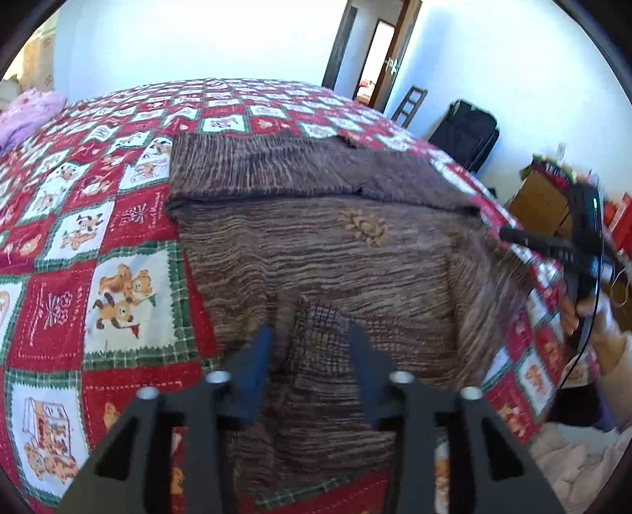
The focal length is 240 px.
range to the surface at 118,309:
11.0 cm.
less depth (the surface at 226,71 vs the surface at 263,240):
The surface at 263,240.
the surface at 485,192 depth from viewpoint:
44.8 cm.
distance from camera to the surface at 484,117:
132.0 cm.
more distant of the surface at 352,260 / the surface at 498,251:
The surface at 498,251.
